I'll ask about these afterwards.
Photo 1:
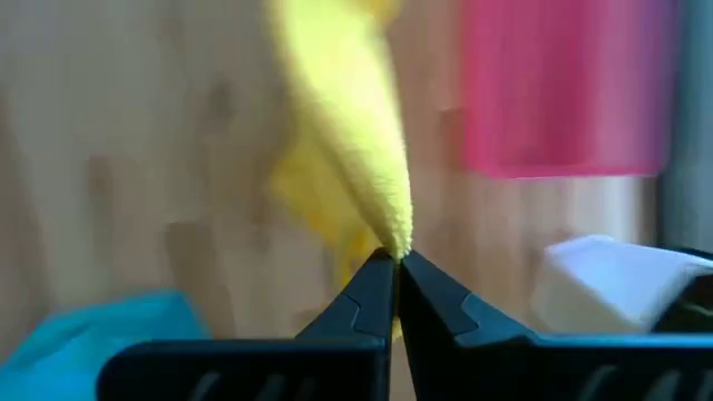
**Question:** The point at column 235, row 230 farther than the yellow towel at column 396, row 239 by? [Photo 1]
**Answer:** 219 mm

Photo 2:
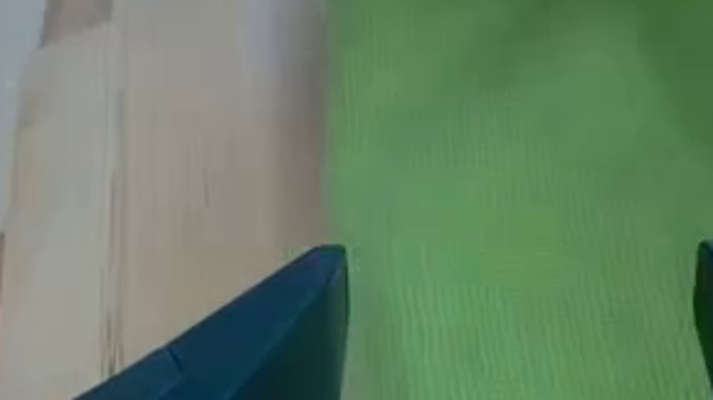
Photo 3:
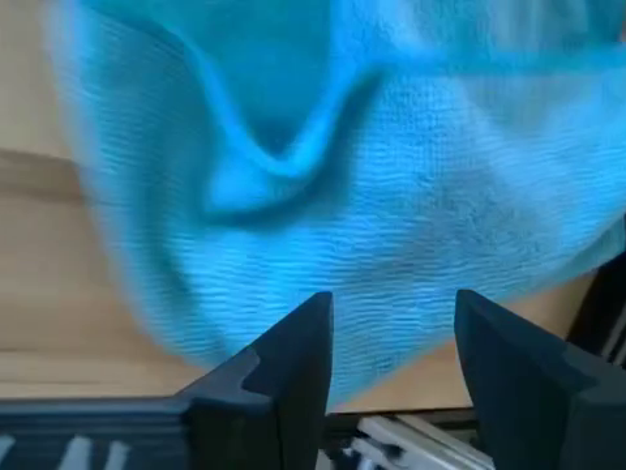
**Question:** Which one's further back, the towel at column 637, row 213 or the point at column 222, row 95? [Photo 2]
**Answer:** the point at column 222, row 95

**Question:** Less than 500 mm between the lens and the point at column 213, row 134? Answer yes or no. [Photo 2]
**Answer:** yes

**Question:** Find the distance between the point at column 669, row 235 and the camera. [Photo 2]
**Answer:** 181 mm

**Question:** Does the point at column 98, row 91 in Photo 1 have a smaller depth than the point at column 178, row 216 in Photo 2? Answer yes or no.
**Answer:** no

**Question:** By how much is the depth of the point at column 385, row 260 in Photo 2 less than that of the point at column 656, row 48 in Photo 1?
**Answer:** 206 mm

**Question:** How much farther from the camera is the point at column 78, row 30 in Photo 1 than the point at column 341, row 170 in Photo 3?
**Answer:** 138 mm

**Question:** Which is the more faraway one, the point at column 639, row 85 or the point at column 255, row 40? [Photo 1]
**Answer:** the point at column 639, row 85

